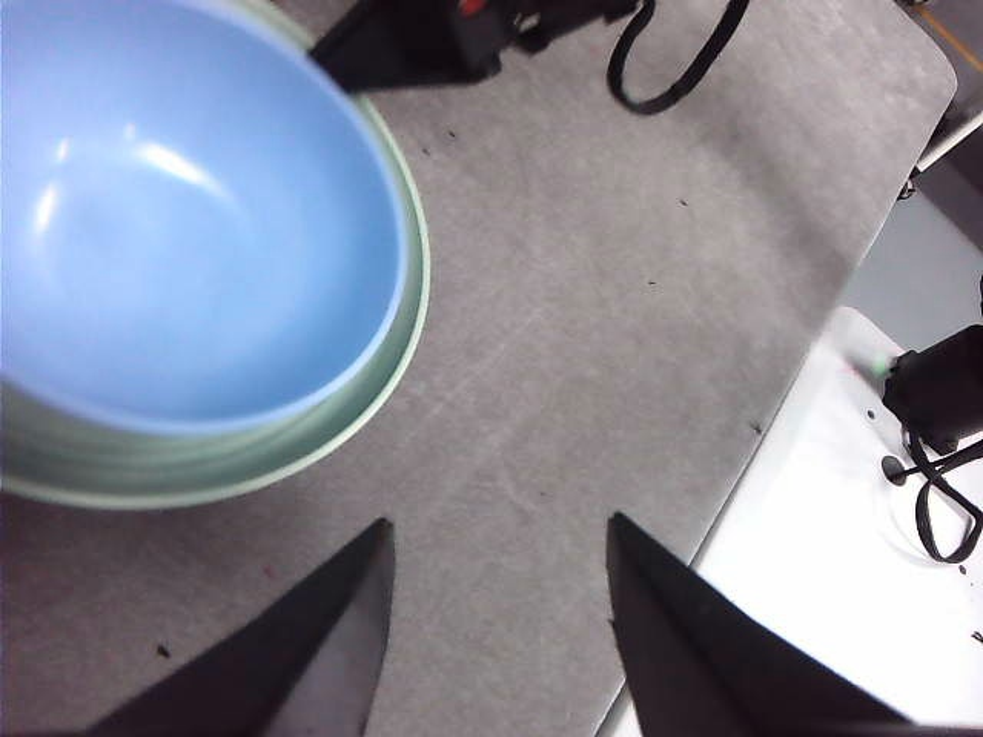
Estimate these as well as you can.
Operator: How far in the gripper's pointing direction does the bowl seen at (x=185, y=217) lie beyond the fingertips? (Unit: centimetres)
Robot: roughly 16.0 cm
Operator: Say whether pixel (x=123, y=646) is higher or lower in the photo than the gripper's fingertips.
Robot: lower
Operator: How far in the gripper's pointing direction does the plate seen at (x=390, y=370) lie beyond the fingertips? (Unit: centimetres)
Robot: roughly 16.0 cm
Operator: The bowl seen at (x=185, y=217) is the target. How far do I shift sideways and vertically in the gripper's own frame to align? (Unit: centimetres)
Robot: left 12.0 cm, then up 3.3 cm
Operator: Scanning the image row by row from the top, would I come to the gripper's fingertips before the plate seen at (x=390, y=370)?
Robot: no
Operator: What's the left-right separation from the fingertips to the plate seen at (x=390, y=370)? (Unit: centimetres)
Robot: left 4.7 cm
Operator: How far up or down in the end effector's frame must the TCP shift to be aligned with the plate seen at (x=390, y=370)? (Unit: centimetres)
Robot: down 2.9 cm
